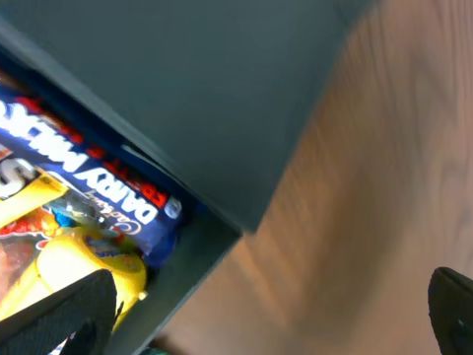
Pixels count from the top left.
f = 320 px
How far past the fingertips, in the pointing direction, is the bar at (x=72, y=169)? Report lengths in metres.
Estimated 0.066 m.
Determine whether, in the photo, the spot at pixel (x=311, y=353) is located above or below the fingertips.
In the photo, the spot at pixel (x=311, y=353) is below the fingertips.
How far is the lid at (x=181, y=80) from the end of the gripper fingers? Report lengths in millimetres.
131 mm in a straight line.
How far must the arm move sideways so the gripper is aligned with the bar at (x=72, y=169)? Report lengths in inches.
3.7 in to the left.
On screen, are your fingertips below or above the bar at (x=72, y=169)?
The fingertips appear below the bar at (x=72, y=169) in the photo.
